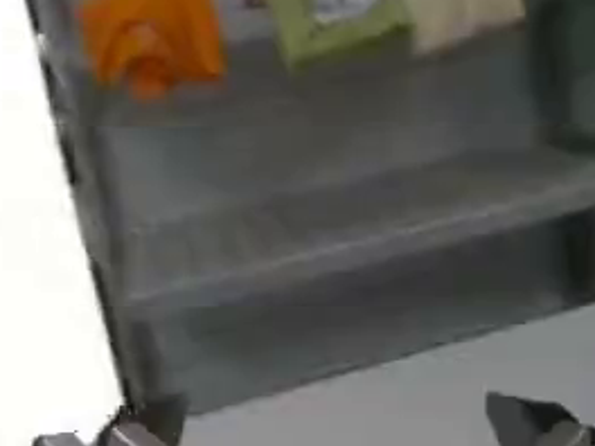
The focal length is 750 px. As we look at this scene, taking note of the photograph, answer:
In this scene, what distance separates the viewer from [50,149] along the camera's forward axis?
1.543 meters

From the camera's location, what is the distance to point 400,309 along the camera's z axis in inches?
61.21

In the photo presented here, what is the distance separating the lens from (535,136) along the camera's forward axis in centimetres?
157.5

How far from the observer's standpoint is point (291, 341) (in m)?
1.515

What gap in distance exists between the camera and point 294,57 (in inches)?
41.28

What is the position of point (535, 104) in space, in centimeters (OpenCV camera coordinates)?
(50.0, -24.9, 156.7)

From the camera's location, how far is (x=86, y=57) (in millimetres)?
1017

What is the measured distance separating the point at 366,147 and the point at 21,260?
2.535 ft

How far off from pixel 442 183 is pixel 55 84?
29.36 inches

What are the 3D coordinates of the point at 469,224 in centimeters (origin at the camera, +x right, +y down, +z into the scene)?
(26.8, 0.2, 116.1)

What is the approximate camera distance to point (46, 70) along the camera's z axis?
0.901 m

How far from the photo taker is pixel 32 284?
160.7cm

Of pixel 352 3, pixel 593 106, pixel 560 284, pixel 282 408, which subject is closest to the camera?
pixel 282 408

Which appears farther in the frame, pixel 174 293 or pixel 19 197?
pixel 19 197

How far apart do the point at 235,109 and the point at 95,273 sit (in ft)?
1.873

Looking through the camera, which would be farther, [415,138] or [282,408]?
[415,138]

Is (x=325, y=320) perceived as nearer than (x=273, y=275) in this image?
No

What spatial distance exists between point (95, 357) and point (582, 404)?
135.3cm

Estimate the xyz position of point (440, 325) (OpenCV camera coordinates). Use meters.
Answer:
(0.303, 0.217, 1.581)

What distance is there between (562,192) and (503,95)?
0.411m

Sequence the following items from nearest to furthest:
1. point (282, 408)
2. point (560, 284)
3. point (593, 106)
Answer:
point (282, 408) < point (593, 106) < point (560, 284)

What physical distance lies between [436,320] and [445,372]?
1040mm

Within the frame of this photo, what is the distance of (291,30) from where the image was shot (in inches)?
41.20
